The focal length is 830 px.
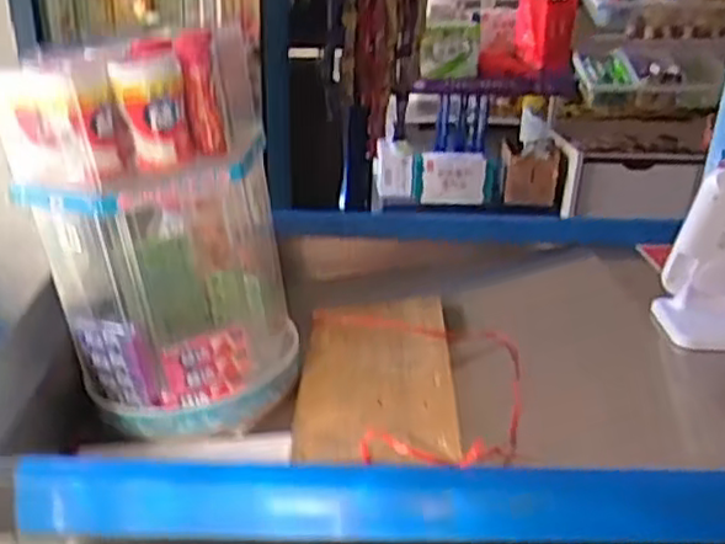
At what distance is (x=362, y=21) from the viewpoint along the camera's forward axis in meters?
2.082

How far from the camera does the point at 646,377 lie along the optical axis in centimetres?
78.0

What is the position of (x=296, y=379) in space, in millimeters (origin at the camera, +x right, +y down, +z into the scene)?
(-62, 101, 761)

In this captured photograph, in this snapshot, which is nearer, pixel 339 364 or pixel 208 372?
pixel 208 372

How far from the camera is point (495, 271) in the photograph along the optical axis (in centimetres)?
101.1

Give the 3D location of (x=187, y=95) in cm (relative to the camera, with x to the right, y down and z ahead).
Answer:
(-13.5, -13.5, 64.3)

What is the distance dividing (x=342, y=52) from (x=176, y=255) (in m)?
1.395

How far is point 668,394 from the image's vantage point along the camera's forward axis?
29.73 inches

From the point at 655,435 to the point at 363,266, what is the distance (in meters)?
0.401

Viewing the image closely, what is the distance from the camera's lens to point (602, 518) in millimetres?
538

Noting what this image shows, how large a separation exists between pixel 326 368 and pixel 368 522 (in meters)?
0.261

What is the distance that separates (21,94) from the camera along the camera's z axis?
2.045 feet

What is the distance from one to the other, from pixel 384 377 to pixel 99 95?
0.345 meters

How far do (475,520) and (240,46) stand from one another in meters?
1.378

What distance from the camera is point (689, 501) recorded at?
54.4cm

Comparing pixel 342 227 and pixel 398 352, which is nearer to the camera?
pixel 398 352

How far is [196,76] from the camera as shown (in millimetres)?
637

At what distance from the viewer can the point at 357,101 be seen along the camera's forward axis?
87.90 inches

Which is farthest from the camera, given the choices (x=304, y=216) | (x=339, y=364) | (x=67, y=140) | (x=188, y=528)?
(x=304, y=216)

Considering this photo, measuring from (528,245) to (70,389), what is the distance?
22.10 inches

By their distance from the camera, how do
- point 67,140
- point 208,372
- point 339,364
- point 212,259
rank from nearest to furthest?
point 67,140
point 208,372
point 339,364
point 212,259

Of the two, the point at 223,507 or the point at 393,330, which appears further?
the point at 393,330

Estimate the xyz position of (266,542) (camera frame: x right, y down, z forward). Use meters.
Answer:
(-0.063, 0.176, 0.524)
